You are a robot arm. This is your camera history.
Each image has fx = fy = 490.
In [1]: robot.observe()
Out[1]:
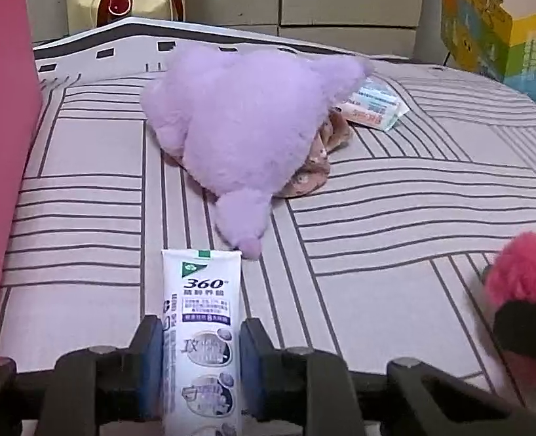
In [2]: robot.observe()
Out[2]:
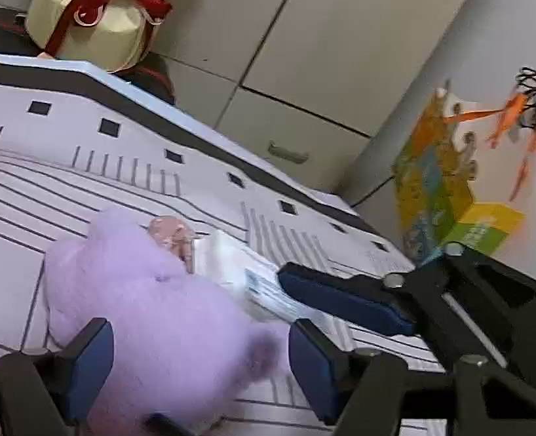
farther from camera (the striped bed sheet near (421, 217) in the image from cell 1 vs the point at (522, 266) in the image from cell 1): striped bed sheet near (421, 217) in the image from cell 1
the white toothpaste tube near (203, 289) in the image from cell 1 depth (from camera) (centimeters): 15
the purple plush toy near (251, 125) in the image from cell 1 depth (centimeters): 21
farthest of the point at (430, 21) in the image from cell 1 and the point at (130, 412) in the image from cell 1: point at (430, 21) in the image from cell 1
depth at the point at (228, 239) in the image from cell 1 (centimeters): 21
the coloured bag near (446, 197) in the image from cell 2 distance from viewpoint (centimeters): 68
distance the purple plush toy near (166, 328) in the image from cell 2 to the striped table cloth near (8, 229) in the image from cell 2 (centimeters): 12
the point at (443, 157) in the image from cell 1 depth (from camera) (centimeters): 29
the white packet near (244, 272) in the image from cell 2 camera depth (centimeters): 24
